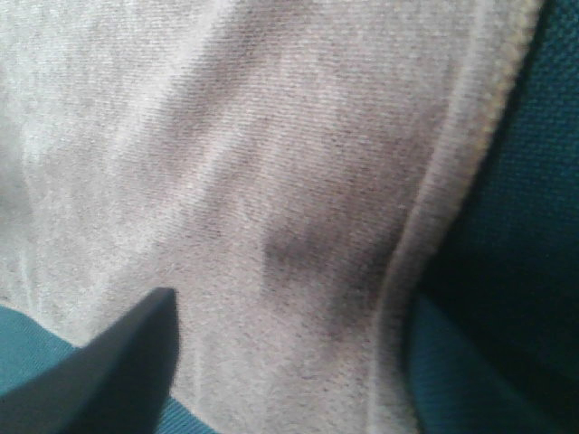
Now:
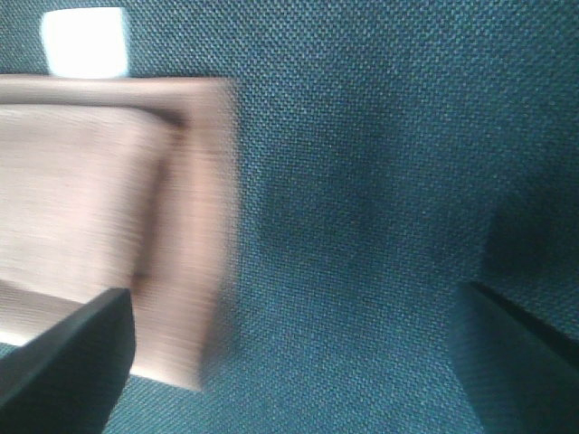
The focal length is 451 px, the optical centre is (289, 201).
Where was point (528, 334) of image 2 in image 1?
on the gripper
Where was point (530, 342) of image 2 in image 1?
on the gripper
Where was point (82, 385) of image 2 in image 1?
on the gripper
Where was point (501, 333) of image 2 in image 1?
on the gripper
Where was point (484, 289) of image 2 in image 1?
on the gripper
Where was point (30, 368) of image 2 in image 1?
on the gripper
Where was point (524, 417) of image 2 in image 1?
on the gripper
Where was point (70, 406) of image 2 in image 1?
on the gripper
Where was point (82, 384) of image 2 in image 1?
on the gripper
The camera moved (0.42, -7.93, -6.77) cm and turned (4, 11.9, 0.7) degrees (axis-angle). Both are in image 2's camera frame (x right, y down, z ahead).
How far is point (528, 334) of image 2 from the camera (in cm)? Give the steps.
Same point in image 1: it moves with the camera, so can't triangulate
Estimated depth: about 8.9 cm
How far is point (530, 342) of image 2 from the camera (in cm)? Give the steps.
Same point in image 1: it moves with the camera, so can't triangulate
Estimated depth: about 8.7 cm
